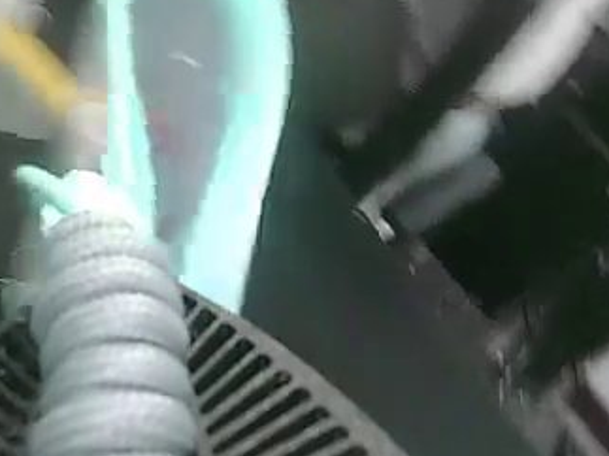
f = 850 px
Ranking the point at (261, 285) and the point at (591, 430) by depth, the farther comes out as the point at (591, 430).
